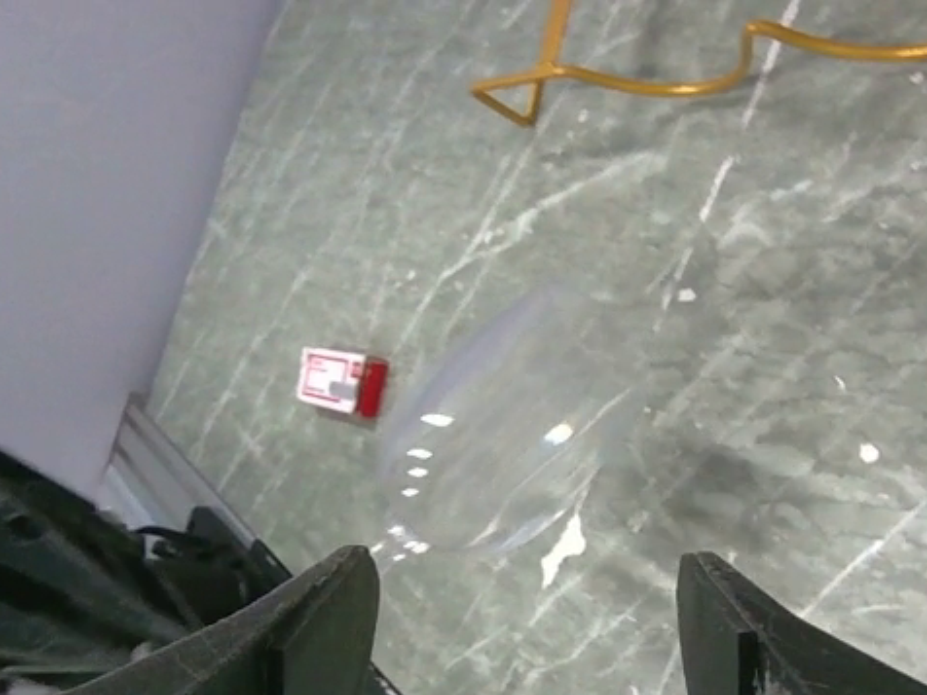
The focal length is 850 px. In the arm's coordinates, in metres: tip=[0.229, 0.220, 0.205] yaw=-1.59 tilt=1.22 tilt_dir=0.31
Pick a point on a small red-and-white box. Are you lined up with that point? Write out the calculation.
Small red-and-white box: at (339, 384)
Going straight down, the gripper lands at: (912, 613)
Gap right in the picture ≈ -0.326 m
Gap up in the picture ≈ 0.148 m
Picture right, in the arm's axes = (cos(yaw), sin(yaw)) = (cos(-1.59), sin(-1.59)) = (-0.019, -1.000)
Picture up, in the arm's axes = (-sin(yaw), cos(yaw)) = (1.000, -0.019)
Move = gap right × picture right + gap up × picture up = -0.326 × (-0.019, -1.000) + 0.148 × (1.000, -0.019) = (0.154, 0.323) m
New position = tip + move = (0.229, 0.220) + (0.154, 0.323) = (0.383, 0.543) m
Length of the move = √(0.154² + 0.323²) = 0.358 m
Lined up (within 0.02 m)? 0.358 ≥ 0.02, so no
